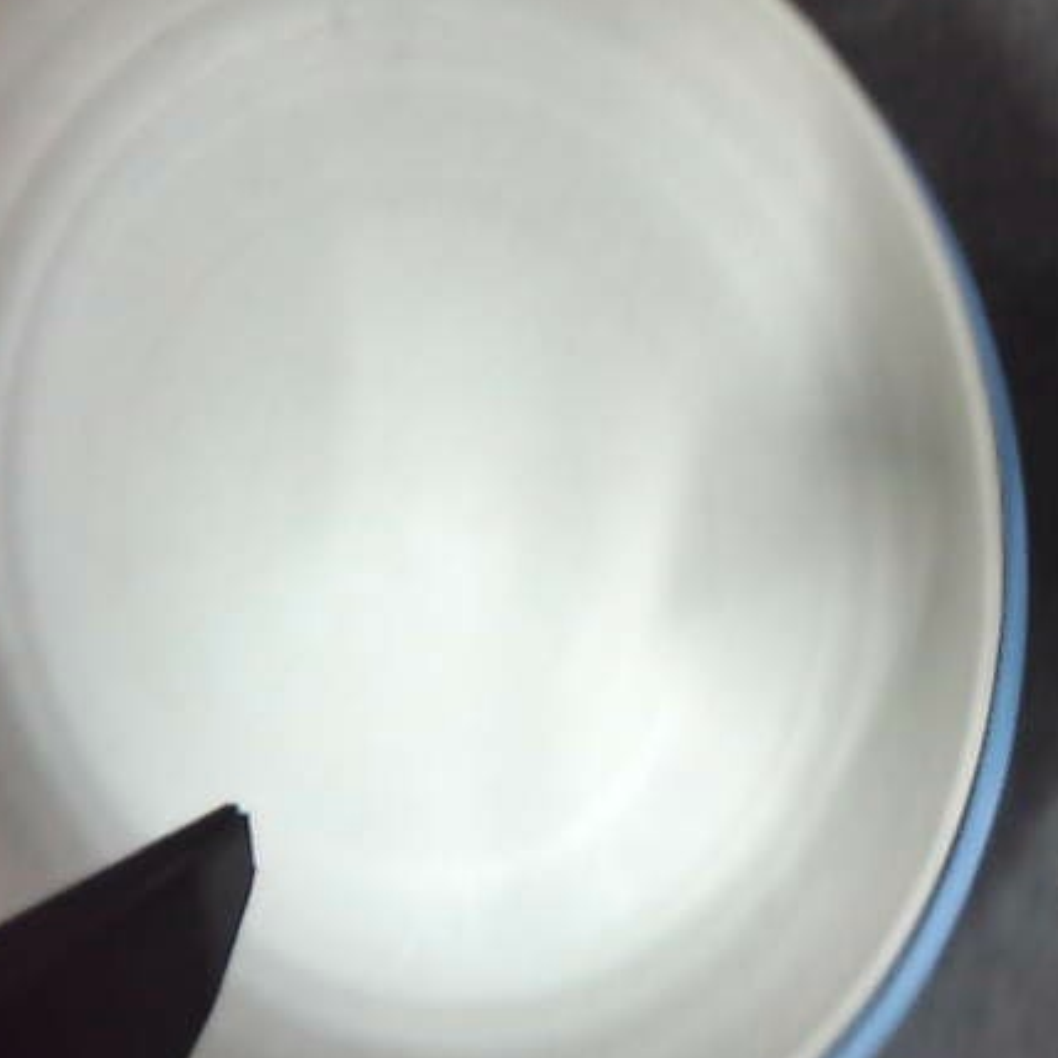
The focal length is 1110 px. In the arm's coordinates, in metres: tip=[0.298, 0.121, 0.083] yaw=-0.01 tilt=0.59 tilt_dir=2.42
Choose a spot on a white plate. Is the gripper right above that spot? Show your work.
White plate: pixel (446, 527)
Where the gripper would land: (813, 768)
Gap right in the picture ≈ -0.065 m
Gap up in the picture ≈ 0.036 m
Picture right, in the arm's axes = (cos(yaw), sin(yaw)) = (cos(-0.01), sin(-0.01)) = (1.000, -0.010)
Picture up, in the arm's axes = (-sin(yaw), cos(yaw)) = (0.010, 1.000)
Move = gap right · picture right + gap up · picture up = -0.065 · (1.000, -0.010) + 0.036 · (0.010, 1.000) = (-0.065, 0.037) m
Goal = tip + move = (0.298, 0.121) + (-0.065, 0.037) = (0.233, 0.158) m
Length of the move = √((-0.065)² + 0.037²) = 0.075 m
Lined up (within 0.02 m)? 0.075 ≥ 0.02, so no
